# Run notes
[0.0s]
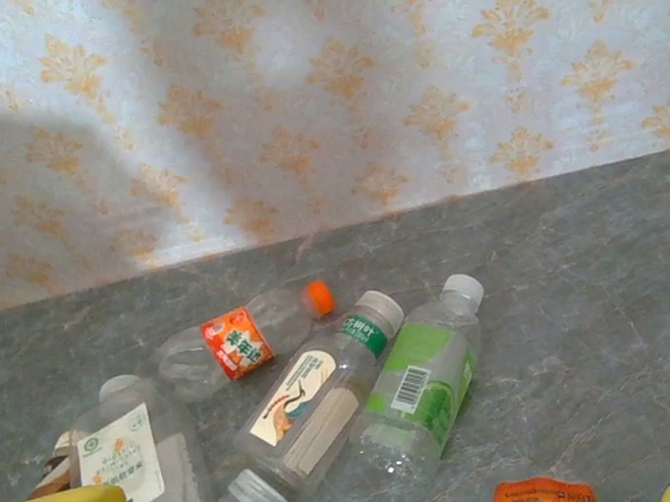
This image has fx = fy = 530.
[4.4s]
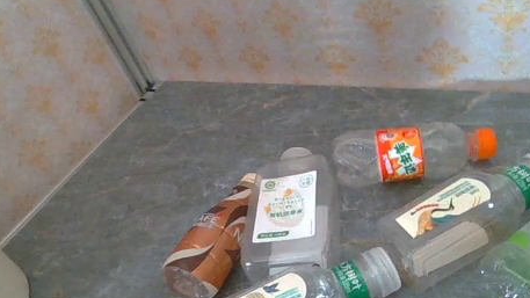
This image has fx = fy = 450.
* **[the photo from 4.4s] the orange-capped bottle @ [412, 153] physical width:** 5.0 cm
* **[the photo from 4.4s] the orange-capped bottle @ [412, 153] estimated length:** 15.7 cm
